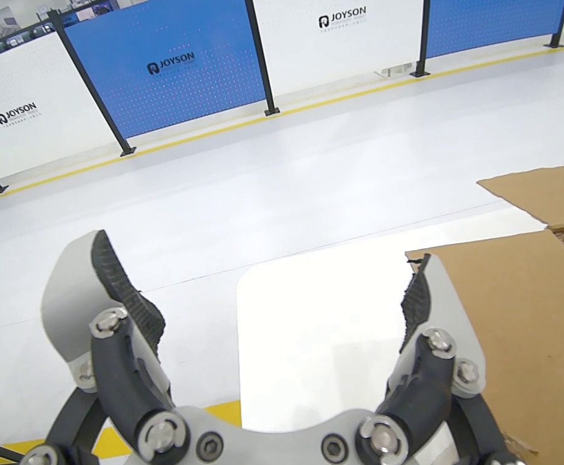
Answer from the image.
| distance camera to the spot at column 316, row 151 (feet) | 7 |
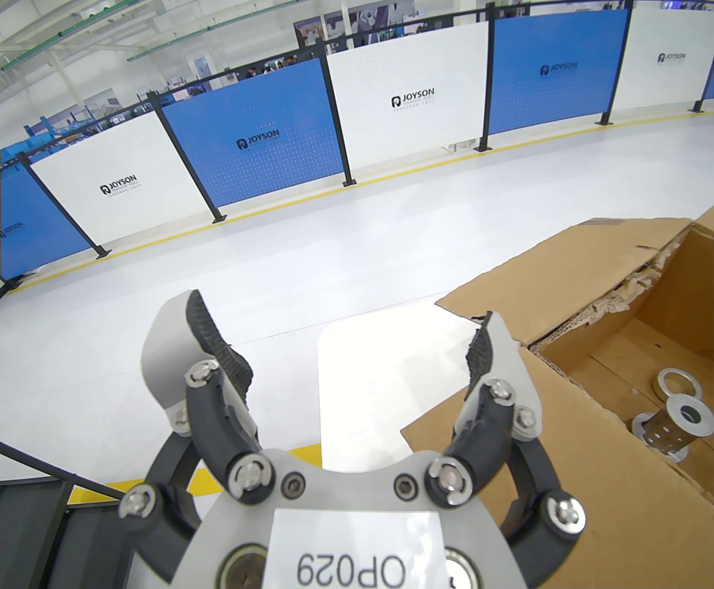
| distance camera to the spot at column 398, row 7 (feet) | 13 |
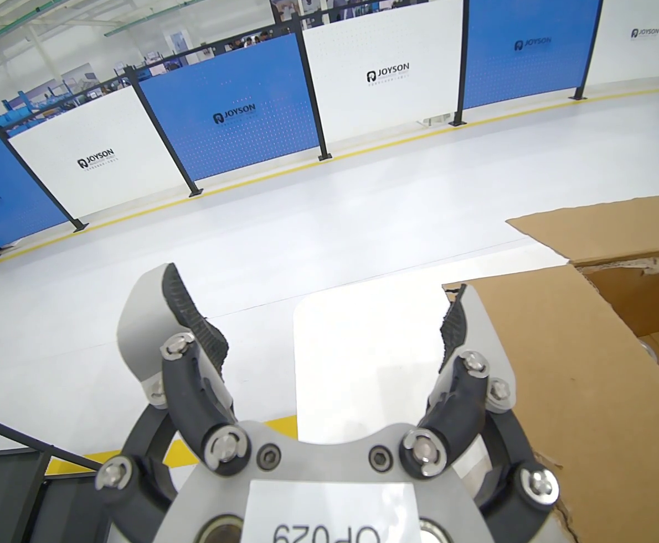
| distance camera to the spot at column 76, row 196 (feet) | 8 |
